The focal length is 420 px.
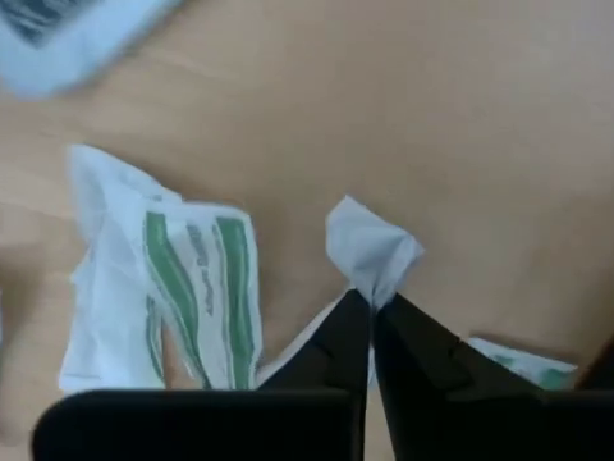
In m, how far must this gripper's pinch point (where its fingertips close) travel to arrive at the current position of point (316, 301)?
0.018

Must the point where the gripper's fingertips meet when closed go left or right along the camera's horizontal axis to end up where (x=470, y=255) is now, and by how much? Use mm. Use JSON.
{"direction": "right", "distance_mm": 28}

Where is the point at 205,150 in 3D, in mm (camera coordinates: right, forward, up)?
(-25, 102, 19)

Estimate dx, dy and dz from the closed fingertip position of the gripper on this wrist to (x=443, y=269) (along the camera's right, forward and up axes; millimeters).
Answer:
(21, 3, 8)

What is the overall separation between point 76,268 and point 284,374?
0.088 meters

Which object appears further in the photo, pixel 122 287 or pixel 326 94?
pixel 122 287

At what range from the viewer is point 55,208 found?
0.371 ft

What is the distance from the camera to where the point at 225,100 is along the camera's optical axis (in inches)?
3.76

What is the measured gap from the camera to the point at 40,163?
0.107m

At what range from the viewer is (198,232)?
109 mm

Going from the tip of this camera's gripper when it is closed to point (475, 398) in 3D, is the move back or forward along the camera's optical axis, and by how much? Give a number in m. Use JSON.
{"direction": "back", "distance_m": 0.059}

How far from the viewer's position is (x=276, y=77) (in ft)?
0.302

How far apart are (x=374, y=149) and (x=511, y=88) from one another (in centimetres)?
3.3

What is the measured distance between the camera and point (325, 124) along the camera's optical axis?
96mm

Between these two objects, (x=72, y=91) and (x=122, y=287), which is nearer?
(x=72, y=91)

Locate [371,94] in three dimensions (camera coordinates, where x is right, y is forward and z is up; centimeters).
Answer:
(1.5, 9.2, 3.1)

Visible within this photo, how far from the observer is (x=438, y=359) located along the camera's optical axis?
65 millimetres

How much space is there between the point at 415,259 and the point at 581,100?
2.11 inches

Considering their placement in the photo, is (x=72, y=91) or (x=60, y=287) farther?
(x=60, y=287)

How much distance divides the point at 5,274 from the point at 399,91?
0.403 ft

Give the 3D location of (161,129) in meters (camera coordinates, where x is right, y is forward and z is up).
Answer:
(-0.035, 0.100, 0.024)

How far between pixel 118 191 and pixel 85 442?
0.082m

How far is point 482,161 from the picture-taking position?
0.097 meters

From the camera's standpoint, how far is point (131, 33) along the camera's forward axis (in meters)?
0.090

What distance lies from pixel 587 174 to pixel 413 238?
0.044 metres
